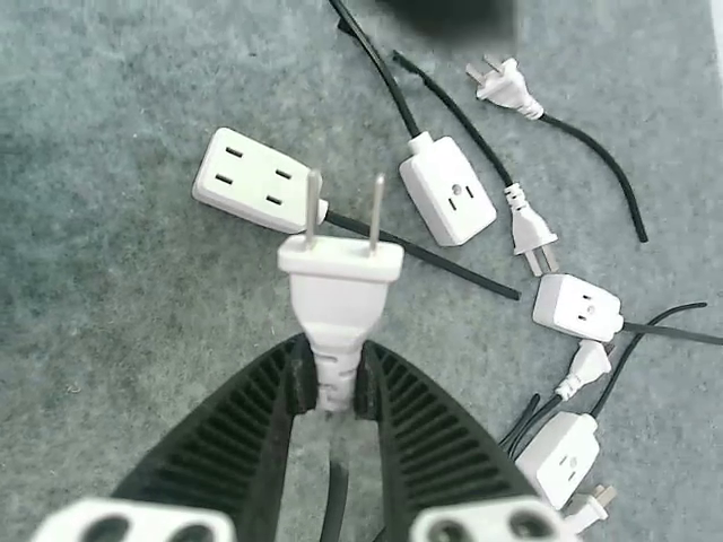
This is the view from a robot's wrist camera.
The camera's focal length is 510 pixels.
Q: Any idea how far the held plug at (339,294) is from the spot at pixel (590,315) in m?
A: around 0.227m
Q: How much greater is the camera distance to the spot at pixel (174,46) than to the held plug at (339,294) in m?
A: around 0.110m
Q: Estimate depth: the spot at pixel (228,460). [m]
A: around 0.088m
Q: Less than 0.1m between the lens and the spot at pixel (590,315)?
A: no
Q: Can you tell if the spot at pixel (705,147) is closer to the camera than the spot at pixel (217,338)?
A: no
